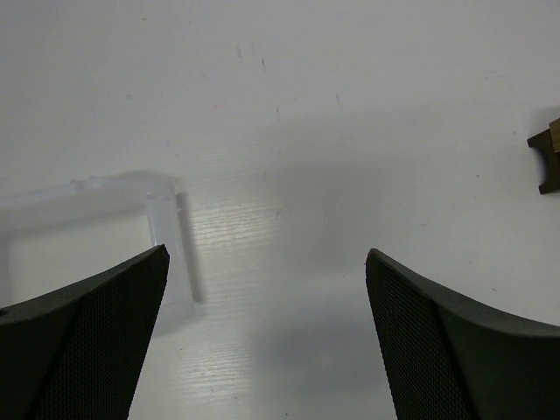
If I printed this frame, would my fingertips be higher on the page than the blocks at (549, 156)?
no

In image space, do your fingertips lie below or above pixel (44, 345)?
above

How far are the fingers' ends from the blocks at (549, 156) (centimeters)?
33.1 centimeters

